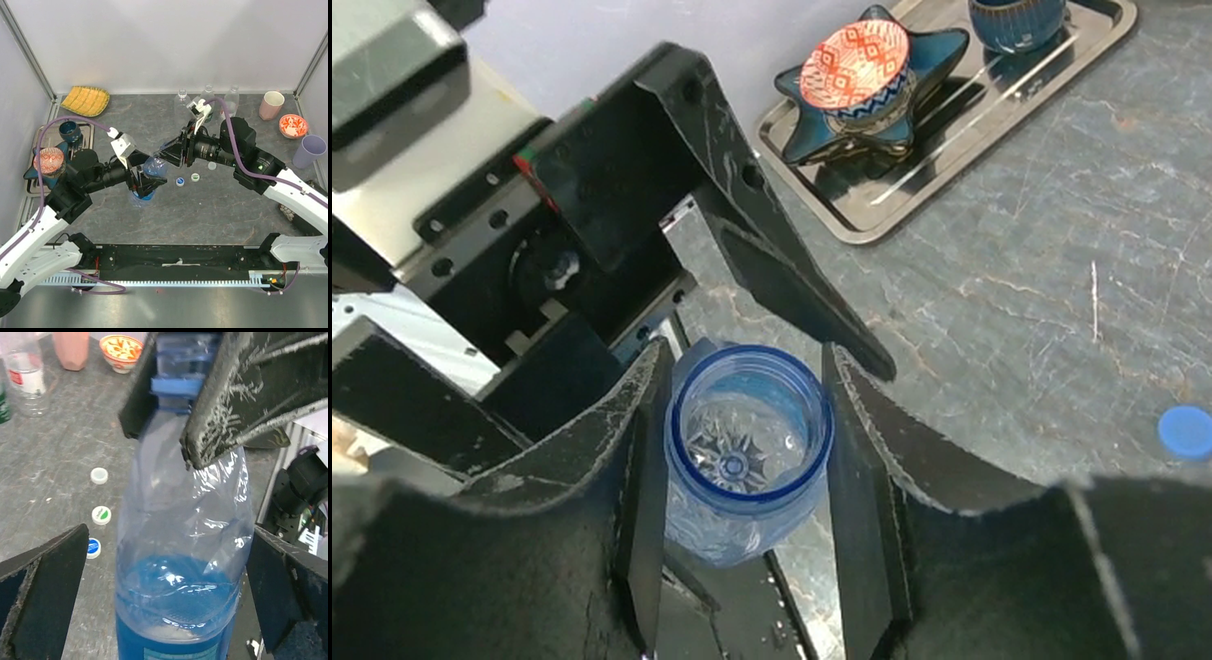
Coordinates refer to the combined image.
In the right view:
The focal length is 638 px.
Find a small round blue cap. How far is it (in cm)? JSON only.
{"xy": [1186, 434], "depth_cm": 39.2}
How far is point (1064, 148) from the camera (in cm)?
54.8
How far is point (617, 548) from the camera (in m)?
0.077
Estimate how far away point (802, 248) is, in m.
0.209
